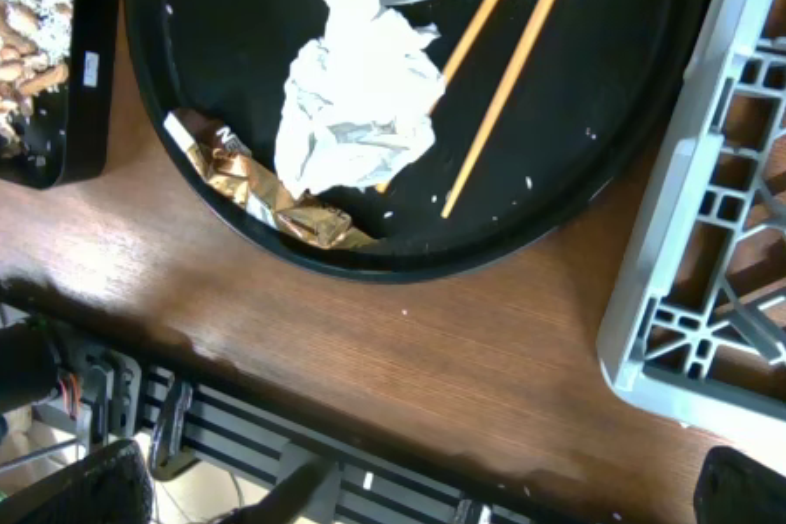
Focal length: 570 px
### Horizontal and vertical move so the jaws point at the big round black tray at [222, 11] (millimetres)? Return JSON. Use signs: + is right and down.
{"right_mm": -134, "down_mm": -70}

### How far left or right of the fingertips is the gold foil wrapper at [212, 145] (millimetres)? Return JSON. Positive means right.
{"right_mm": -139}

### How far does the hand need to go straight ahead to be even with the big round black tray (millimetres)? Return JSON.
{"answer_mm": 351}

